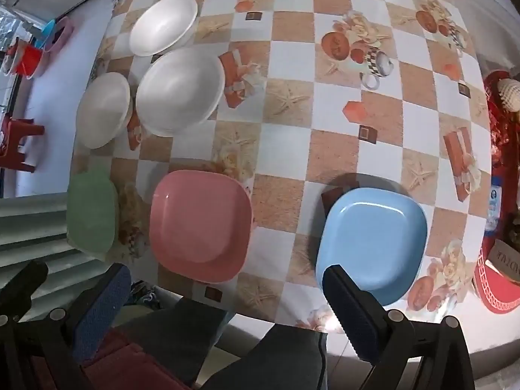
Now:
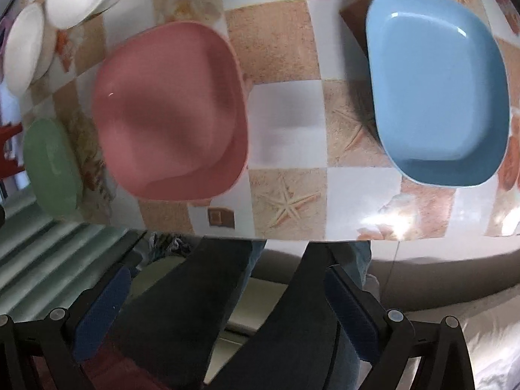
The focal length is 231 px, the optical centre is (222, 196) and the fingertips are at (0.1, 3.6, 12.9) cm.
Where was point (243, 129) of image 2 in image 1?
[244, 251]
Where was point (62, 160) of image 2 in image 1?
[108, 213]
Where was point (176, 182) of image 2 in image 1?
[192, 266]
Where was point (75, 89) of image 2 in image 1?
[135, 168]
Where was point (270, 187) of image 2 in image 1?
[249, 285]
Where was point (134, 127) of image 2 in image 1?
[175, 224]
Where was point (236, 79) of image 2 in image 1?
[248, 222]
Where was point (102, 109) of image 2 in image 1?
[157, 202]
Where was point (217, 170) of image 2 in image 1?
[221, 267]
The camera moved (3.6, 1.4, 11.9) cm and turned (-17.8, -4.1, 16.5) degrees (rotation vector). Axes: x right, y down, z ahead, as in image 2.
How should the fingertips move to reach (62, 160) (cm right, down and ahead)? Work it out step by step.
Match in image 1: (108, 213)
Lens distortion: too large to triangulate
Depth by eye ≈ 22.7 cm
Right of the camera ≈ -19.3 cm
Down from the camera ≈ -4.3 cm
From the fingertips = (right, down, depth) - fingertips = (-19.3, -4.3, 22.7) - (0.1, 3.6, 12.9) = (-19.4, -7.9, 9.8) cm
Between the fingers? no
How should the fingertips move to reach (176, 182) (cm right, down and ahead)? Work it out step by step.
Match in image 1: (192, 266)
Lens distortion: small
Without the rotation = (192, 266) rotated by (17.8, 4.1, -16.5) degrees = (220, 196)
Shift in x = 220 - 176 = 44 px
Pixels from centre = 220 - 222 = -2 px
Depth = (focal length * move right - pixels from centre * move ahead) / shift = (231 * 3.6 - (-2) * 11.9) / 44 = (831.6 - (-23.8)) / 44 = 855.4 / 44 = 19.4 cm
Right of the camera = (x - centre x) * depth / focal length = (176 - 222) * 19.4 / 231 = -3.9 cm
Down from the camera = (y - centre y) * depth / focal length = (182 - 196) * 19.4 / 231 = -1.2 cm
From the fingertips = (right, down, depth) - fingertips = (-3.9, -1.2, 19.4) - (0.1, 3.6, 12.9) = (-4.0, -4.8, 6.5) cm
Between the fingers? no
